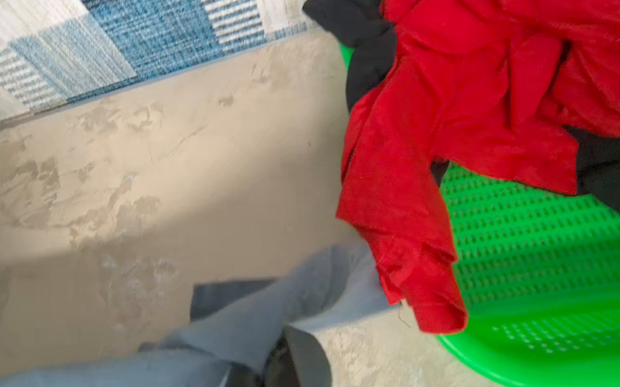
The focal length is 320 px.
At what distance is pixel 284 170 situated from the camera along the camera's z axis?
0.38 meters

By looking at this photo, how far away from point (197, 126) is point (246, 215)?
140 mm

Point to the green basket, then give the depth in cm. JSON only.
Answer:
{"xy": [551, 272], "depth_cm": 31.8}

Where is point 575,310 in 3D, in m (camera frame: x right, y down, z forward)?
(0.205, 0.084, 0.298)

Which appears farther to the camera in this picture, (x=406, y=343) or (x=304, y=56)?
(x=304, y=56)

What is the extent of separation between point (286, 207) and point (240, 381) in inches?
11.34

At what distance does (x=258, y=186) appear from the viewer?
14.63 inches

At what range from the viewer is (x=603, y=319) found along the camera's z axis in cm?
27.4

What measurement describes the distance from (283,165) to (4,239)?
38.9 centimetres

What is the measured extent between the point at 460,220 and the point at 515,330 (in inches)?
3.72

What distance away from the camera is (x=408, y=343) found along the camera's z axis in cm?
31.1

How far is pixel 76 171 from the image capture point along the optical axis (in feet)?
1.33

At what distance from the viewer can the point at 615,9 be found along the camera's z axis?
28.3cm

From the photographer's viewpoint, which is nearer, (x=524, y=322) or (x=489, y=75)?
(x=524, y=322)

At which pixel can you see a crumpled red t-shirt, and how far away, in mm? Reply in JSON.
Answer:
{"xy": [502, 58], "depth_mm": 341}

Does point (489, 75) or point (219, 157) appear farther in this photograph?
point (219, 157)

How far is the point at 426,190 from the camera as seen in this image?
0.795 feet

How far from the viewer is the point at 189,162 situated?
391 mm

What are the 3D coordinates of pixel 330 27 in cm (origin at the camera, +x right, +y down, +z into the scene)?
(1.6, -14.0, 28.6)
